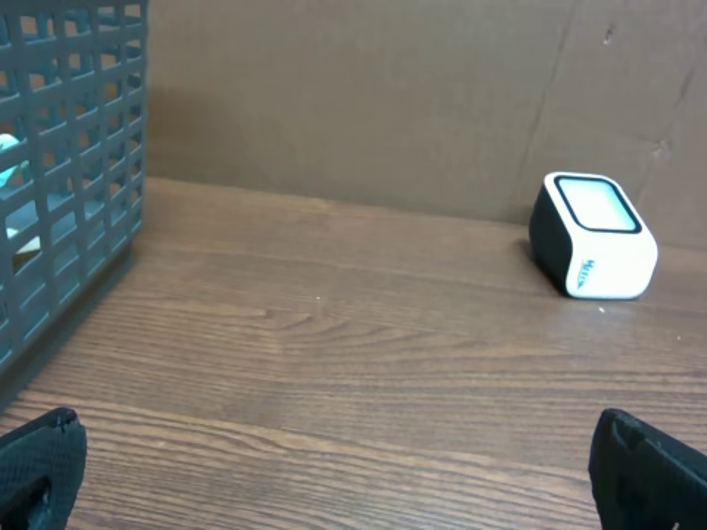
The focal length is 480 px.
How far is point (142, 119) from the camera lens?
0.378 metres

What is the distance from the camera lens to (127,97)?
34.4 centimetres

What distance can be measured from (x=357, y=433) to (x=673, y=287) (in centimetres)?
41.5

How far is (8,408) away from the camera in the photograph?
284 millimetres

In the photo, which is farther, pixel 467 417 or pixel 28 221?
pixel 467 417

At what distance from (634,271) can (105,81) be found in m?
0.481

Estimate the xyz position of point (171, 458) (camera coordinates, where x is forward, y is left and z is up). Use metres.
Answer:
(0.271, 0.106, -0.112)

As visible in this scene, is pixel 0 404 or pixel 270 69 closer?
pixel 0 404

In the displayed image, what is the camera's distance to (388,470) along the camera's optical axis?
0.284 m

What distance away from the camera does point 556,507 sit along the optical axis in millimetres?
277

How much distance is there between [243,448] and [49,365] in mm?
153

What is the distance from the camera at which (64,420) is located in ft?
0.279

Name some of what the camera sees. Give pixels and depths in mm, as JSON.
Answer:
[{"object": "scanner", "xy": [592, 234], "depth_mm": 463}]

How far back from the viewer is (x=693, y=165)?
22.78 inches

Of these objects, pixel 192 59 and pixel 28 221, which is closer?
pixel 28 221

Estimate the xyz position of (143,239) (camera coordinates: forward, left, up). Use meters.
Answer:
(0.482, 0.217, 0.027)

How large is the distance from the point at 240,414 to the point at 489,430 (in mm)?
164

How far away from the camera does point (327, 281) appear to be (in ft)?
1.493
